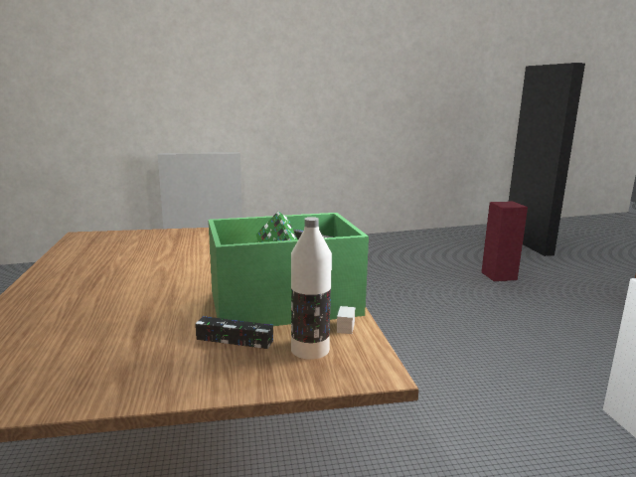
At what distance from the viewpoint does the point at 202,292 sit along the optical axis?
1451 millimetres

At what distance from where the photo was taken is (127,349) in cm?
113.3

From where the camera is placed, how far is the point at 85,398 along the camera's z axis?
952 mm

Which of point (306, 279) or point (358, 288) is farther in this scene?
point (358, 288)

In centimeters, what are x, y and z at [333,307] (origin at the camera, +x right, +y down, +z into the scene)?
(4.0, 17.9, 128.5)

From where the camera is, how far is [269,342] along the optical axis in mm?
1151

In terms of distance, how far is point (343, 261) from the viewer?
1.25 m

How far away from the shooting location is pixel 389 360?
1104mm

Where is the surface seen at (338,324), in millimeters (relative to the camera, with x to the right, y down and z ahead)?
(50, 211, 1217)

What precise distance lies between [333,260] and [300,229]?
0.817 ft

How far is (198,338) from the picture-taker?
46.38 inches

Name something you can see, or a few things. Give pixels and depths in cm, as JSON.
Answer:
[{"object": "block", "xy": [346, 320], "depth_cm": 121.1}, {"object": "box", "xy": [235, 332], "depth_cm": 115.0}, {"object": "bottle", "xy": [310, 293], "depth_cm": 105.7}]

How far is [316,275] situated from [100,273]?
87.5cm

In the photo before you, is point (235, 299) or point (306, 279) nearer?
point (306, 279)

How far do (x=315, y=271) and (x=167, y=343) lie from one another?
0.41 m

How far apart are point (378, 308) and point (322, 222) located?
1.48m

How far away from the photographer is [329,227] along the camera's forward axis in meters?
1.49

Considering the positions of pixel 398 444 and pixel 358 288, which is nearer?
pixel 358 288
